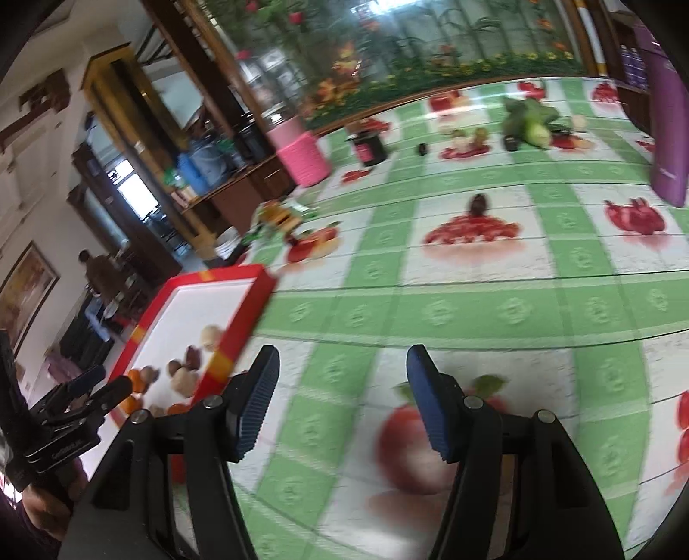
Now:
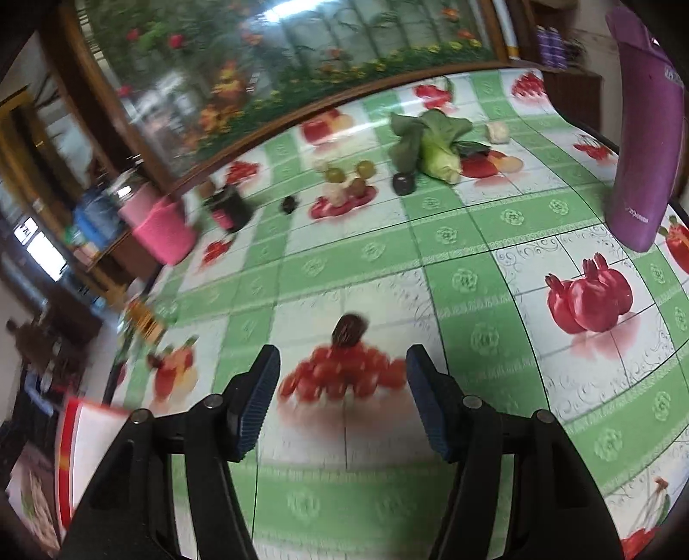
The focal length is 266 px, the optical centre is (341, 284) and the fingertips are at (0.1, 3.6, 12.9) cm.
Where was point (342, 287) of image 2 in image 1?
[471, 190]
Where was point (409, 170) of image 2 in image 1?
[515, 134]
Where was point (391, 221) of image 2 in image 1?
[502, 163]
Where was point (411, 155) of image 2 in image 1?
[516, 127]
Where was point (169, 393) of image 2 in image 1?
[304, 258]
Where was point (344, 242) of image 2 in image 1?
[470, 170]
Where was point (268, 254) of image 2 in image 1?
[408, 175]
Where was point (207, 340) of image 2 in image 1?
[352, 221]
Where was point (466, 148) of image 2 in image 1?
[555, 127]
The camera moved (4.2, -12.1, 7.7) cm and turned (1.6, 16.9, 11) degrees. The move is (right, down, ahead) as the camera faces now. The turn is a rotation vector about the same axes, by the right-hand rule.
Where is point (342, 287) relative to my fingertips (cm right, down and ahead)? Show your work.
Match in image 1: (471, 190)
Lens distortion: too large to triangulate
Depth by eye: about 22.1 cm
Right of the camera = (x - centre x) * depth / focal length = (342 - 341) * 22.1 / 266 = 0.1 cm
Down from the camera = (y - centre y) * depth / focal length = (287 - 284) * 22.1 / 266 = 0.2 cm
From the fingertips = (right, down, depth) - fingertips = (0.1, 0.2, 22.1) - (0.1, 3.6, 12.9) = (0.0, -3.4, 9.2) cm
Between the fingers? no
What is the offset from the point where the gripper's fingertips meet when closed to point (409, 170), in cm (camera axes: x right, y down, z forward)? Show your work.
Match in image 1: (515, 134)
Lens distortion: too large to triangulate
Depth by eye: about 26.4 cm
Right of the camera: about 7.4 cm
Down from the camera: about -12.4 cm
From the fingertips = (right, down, depth) - fingertips = (7.4, -12.4, 26.4) - (0.1, 3.6, 12.9) = (7.3, -16.0, 13.5) cm
Between the fingers? no
